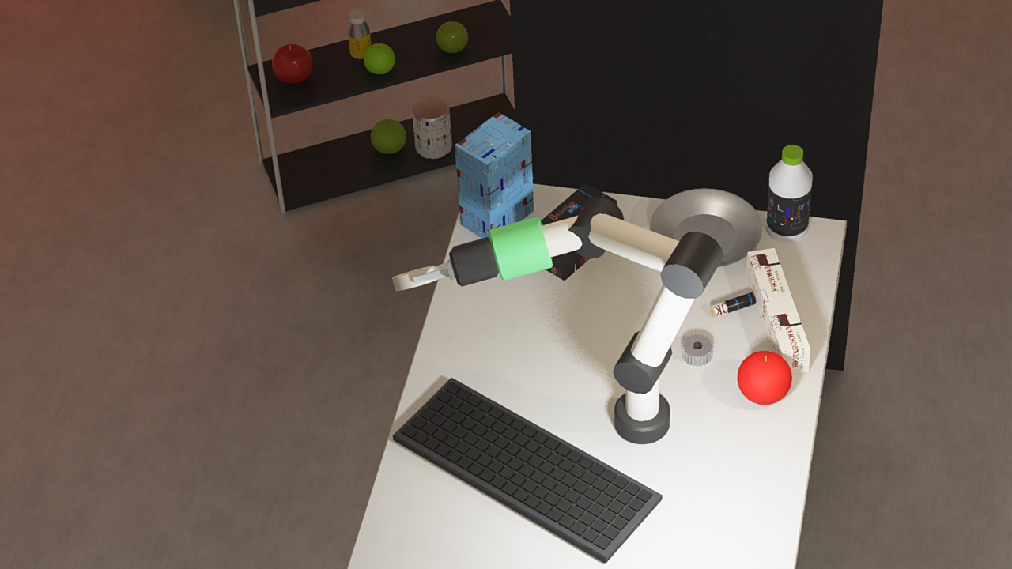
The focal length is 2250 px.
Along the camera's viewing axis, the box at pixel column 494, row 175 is 3.25 m out.
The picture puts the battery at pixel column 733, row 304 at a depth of 3.21 m.
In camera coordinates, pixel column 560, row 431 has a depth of 3.09 m.
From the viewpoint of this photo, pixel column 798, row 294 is 3.24 m away.
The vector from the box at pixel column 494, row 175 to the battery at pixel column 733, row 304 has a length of 0.39 m.
